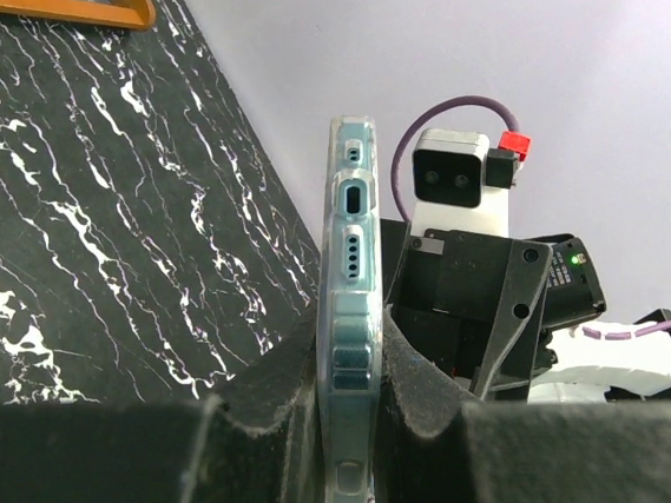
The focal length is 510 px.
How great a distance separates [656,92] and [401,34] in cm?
34.9

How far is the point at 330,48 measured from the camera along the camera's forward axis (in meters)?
0.751

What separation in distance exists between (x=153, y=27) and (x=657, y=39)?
0.642m

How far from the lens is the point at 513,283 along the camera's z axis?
26.3 centimetres

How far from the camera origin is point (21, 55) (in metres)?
0.450

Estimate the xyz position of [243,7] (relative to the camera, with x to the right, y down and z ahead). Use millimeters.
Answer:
(-137, -367, 768)

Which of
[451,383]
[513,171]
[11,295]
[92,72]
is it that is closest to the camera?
[451,383]

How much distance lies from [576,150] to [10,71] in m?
0.667

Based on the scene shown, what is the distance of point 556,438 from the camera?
32 millimetres

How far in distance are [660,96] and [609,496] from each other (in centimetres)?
77.3

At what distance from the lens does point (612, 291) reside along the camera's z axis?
753 mm

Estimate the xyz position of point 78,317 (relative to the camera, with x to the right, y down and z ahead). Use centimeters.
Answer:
(-19.7, 5.1, 39.9)

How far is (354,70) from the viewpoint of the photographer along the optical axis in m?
0.752

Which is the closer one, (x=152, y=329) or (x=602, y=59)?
(x=152, y=329)

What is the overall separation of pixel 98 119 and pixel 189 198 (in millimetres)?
124

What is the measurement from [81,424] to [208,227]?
57.2 centimetres

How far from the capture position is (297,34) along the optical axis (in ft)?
2.487

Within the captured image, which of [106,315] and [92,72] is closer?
[106,315]

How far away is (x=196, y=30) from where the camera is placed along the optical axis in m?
0.751

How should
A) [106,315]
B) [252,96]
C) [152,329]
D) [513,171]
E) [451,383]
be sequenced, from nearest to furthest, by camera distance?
[451,383]
[513,171]
[106,315]
[152,329]
[252,96]

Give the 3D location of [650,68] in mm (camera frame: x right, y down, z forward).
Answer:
(409, -238, 639)

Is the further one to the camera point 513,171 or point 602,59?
point 602,59

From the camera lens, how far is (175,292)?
0.503 meters
